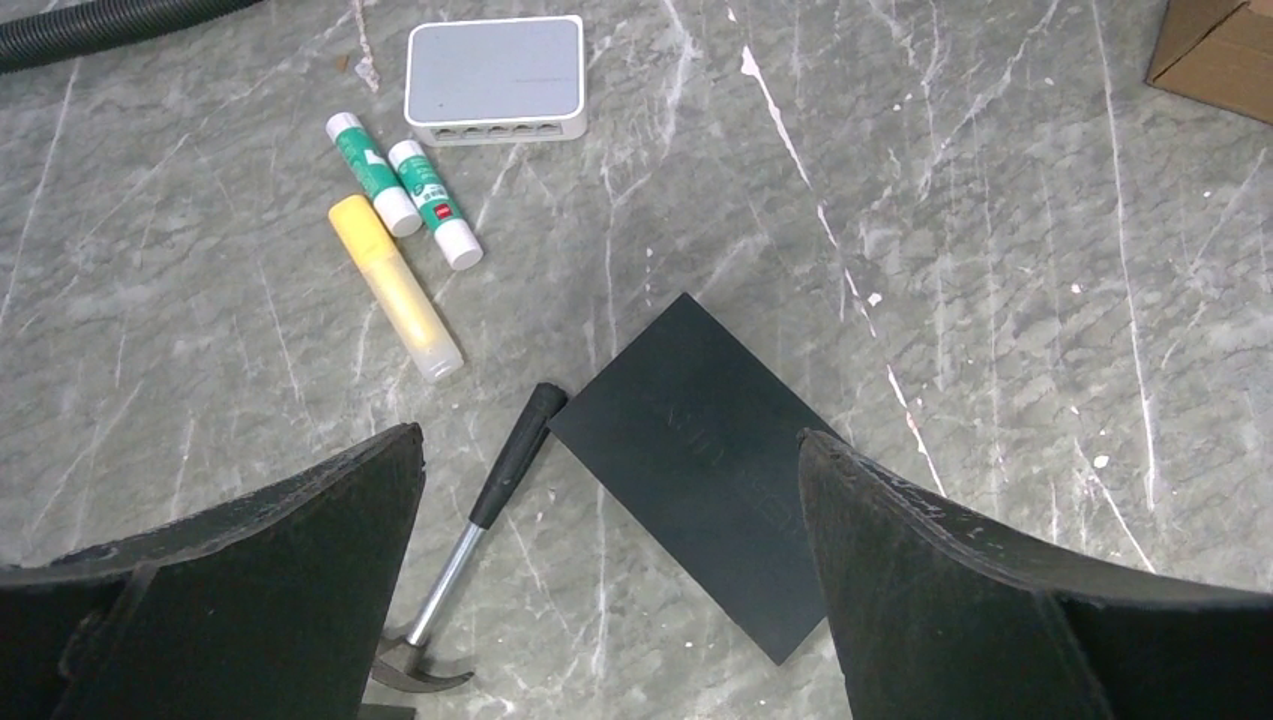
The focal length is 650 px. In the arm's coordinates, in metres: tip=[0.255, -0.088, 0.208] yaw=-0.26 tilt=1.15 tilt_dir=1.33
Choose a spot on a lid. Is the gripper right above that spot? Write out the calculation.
Lid: at (452, 233)
Where the gripper would land: (630, 493)
Gap right in the image ≈ -0.100 m
Gap up in the image ≈ 0.139 m
Image right, in the arm's axes = (cos(yaw), sin(yaw)) = (cos(-0.26), sin(-0.26)) = (0.966, -0.257)
Image up, in the arm's axes = (-sin(yaw), cos(yaw)) = (0.257, 0.966)
Move = gap right × image right + gap up × image up = -0.100 × (0.966, -0.257) + 0.139 × (0.257, 0.966) = (-0.061, 0.160) m
New position = tip + move = (0.255, -0.088) + (-0.061, 0.160) = (0.194, 0.072) m
Distance to move = √((-0.061)² + 0.160²) = 0.171 m
Lined up (within 0.02 m)? 0.171 ≥ 0.02, so no
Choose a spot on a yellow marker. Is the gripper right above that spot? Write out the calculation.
Yellow marker: at (364, 236)
Where the gripper would land: (630, 493)
Gap right in the image ≈ -0.151 m
Gap up in the image ≈ 0.139 m
Image right, in the arm's axes = (cos(yaw), sin(yaw)) = (cos(-0.26), sin(-0.26)) = (0.966, -0.257)
Image up, in the arm's axes = (-sin(yaw), cos(yaw)) = (0.257, 0.966)
Move = gap right × image right + gap up × image up = -0.151 × (0.966, -0.257) + 0.139 × (0.257, 0.966) = (-0.110, 0.173) m
New position = tip + move = (0.255, -0.088) + (-0.110, 0.173) = (0.145, 0.085) m
Distance to move = √((-0.110)² + 0.173²) = 0.205 m
Lined up (within 0.02 m)? 0.205 ≥ 0.02, so no
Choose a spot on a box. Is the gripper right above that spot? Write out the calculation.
Box: at (497, 89)
Where the gripper would land: (630, 493)
Gap right in the image ≈ -0.080 m
Gap up in the image ≈ 0.227 m
Image right, in the arm's axes = (cos(yaw), sin(yaw)) = (cos(-0.26), sin(-0.26)) = (0.966, -0.257)
Image up, in the arm's axes = (-sin(yaw), cos(yaw)) = (0.257, 0.966)
Move = gap right × image right + gap up × image up = -0.080 × (0.966, -0.257) + 0.227 × (0.257, 0.966) = (-0.019, 0.240) m
New position = tip + move = (0.255, -0.088) + (-0.019, 0.240) = (0.236, 0.152) m
Distance to move = √((-0.019)² + 0.240²) = 0.241 m
Lined up (within 0.02 m)? 0.241 ≥ 0.02, so no
